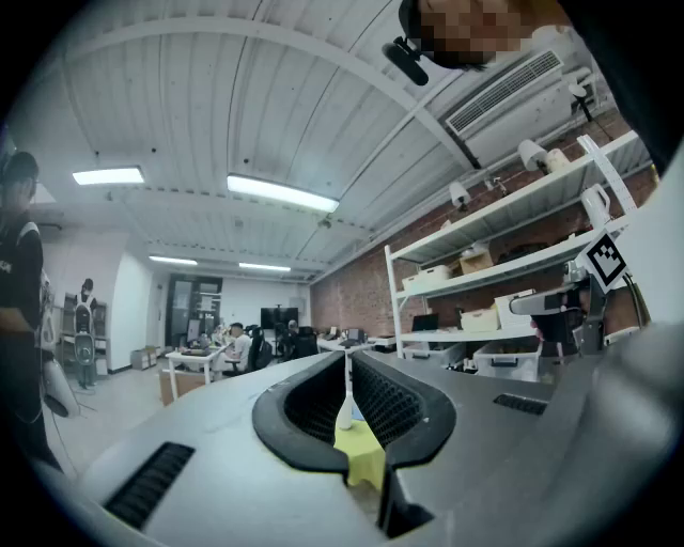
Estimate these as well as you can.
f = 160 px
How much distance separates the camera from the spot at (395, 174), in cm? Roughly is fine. 186
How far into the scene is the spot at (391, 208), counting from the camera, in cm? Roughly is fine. 255
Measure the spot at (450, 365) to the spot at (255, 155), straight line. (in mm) 2718
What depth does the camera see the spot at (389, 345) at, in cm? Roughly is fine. 210
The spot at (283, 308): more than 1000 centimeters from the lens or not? no
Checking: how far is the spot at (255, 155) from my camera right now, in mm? 1384
